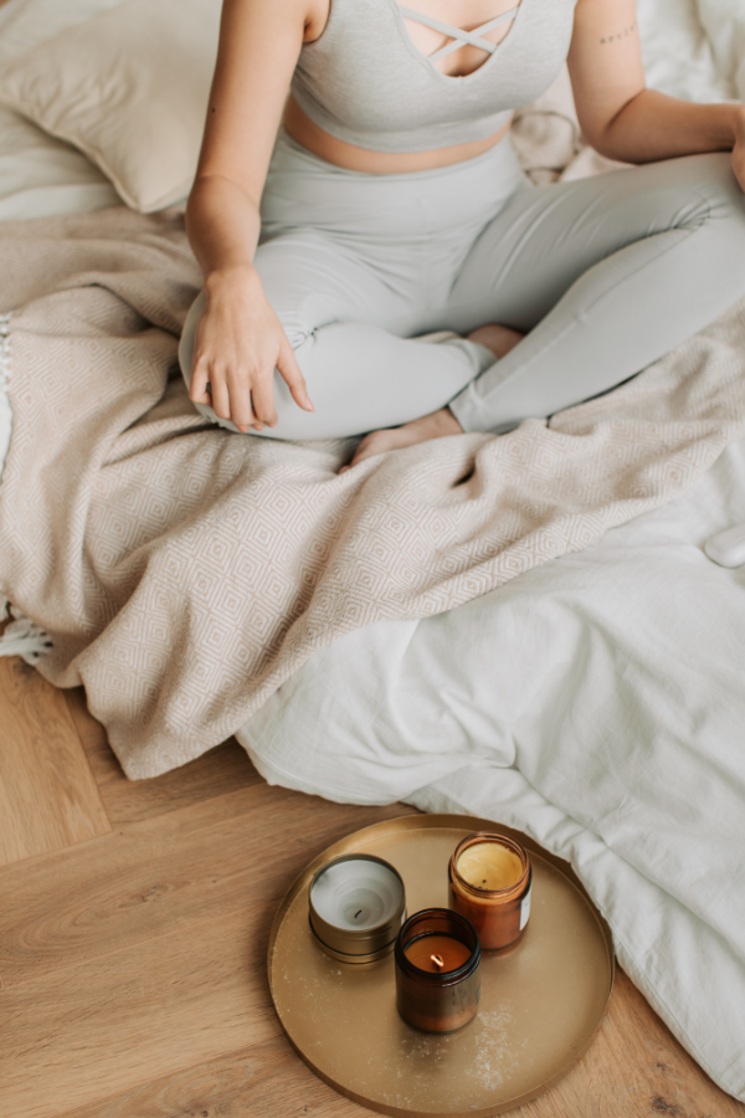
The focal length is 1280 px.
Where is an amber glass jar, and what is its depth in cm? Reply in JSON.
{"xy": [437, 970], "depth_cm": 100.9}
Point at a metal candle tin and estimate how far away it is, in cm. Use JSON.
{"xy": [356, 908], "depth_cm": 108.0}
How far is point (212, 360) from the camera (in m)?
1.169
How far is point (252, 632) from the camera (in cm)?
120.4
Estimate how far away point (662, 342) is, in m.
1.347
